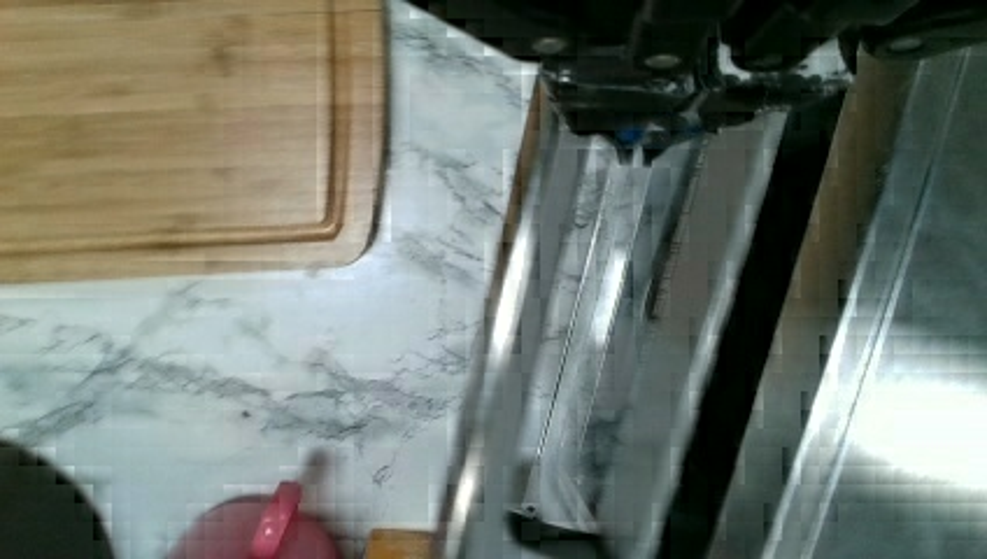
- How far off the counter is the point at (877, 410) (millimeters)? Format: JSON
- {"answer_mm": 208}
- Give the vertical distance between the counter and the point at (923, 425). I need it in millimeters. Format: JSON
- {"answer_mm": 208}
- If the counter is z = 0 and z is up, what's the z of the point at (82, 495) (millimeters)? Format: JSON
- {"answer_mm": 0}
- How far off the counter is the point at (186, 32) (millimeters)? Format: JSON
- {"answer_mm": 20}
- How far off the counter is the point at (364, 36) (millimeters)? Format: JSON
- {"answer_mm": 20}
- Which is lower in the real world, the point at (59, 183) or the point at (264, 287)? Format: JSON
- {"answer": "point at (264, 287)"}
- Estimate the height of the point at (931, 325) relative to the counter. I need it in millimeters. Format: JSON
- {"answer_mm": 208}
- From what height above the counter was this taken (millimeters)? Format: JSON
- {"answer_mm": 391}
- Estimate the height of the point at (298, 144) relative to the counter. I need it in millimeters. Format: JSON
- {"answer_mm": 20}
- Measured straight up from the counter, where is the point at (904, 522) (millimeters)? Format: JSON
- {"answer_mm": 209}
